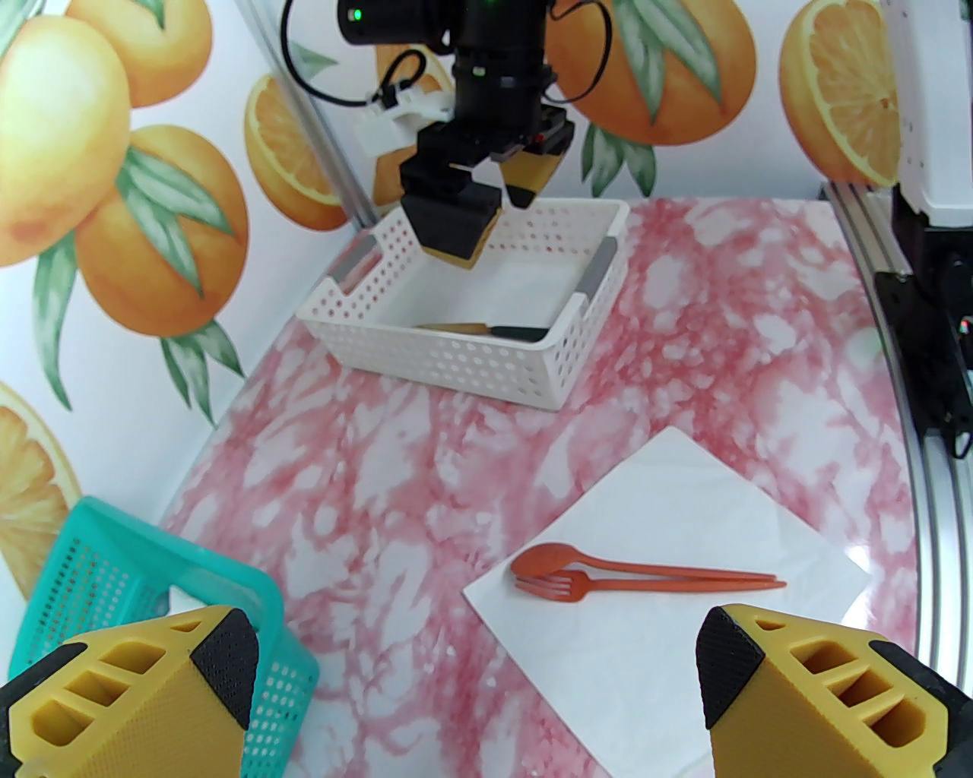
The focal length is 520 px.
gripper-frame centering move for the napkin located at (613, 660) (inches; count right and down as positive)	+4, +7
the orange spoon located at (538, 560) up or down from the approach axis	down
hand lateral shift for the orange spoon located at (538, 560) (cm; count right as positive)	+5
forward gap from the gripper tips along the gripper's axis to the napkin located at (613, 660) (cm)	10
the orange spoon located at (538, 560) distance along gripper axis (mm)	167
